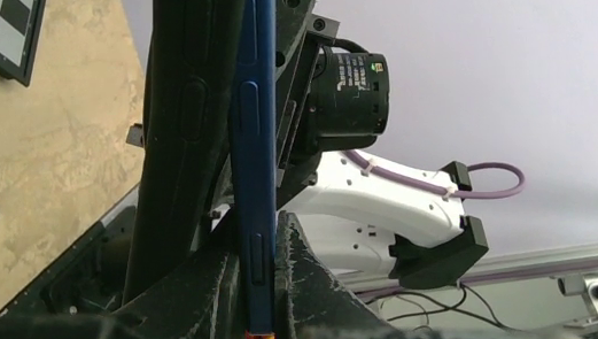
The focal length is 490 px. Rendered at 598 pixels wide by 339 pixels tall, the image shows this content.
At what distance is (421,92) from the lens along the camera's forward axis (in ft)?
2.48

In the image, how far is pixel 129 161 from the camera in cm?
68.9

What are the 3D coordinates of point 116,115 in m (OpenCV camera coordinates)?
(-0.253, -0.075, 0.674)

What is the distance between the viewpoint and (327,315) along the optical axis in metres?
0.08

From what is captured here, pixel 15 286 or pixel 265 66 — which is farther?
pixel 15 286

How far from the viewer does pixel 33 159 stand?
19.80 inches

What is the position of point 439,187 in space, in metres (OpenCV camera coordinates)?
(0.130, 0.016, 0.462)

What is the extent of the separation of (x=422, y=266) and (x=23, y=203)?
1.318ft

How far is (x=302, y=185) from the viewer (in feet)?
1.25

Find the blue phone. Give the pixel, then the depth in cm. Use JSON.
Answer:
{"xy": [254, 87], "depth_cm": 8.8}

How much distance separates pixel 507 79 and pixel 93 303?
2.090 ft

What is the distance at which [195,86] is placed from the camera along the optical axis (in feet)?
0.28

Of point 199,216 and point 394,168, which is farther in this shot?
point 394,168

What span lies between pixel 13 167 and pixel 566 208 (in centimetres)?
78.1

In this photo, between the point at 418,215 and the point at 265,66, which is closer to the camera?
the point at 265,66

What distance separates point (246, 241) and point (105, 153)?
0.58 m

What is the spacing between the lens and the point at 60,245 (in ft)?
1.72

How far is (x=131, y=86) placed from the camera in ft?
2.38
